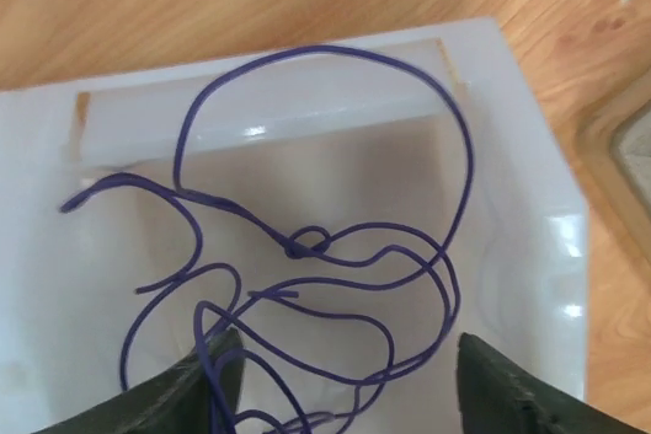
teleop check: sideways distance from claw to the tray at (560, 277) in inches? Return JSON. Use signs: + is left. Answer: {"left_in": -1.7}
